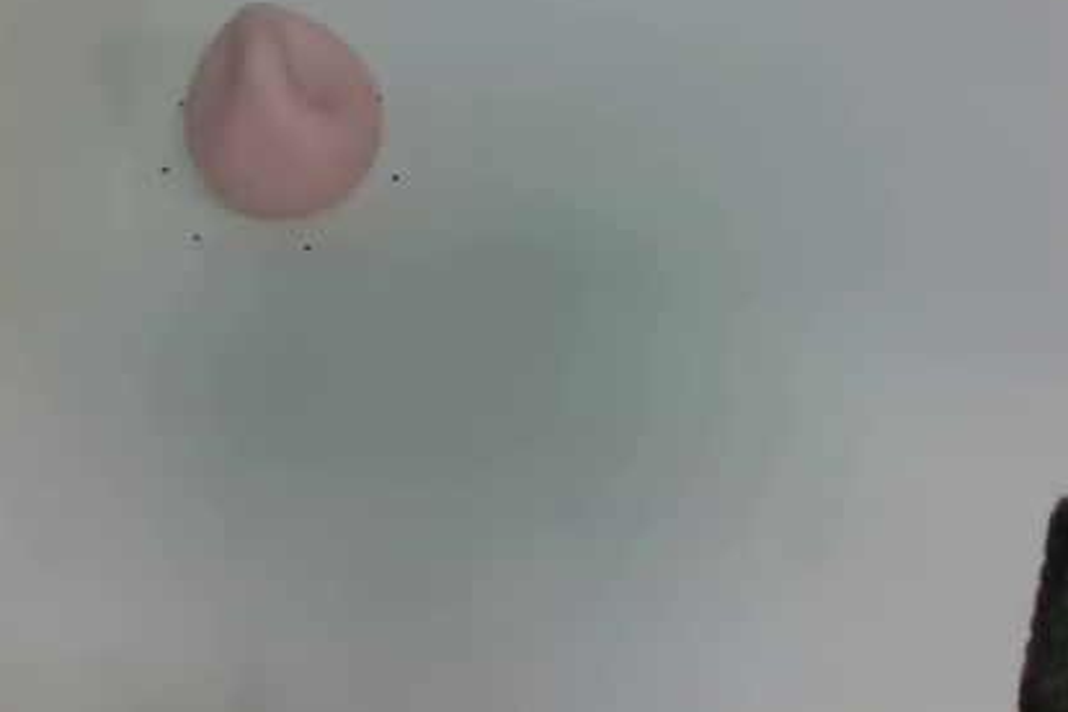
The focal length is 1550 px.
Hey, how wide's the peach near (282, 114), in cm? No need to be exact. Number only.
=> 6
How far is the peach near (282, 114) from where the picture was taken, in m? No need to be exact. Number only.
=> 0.48
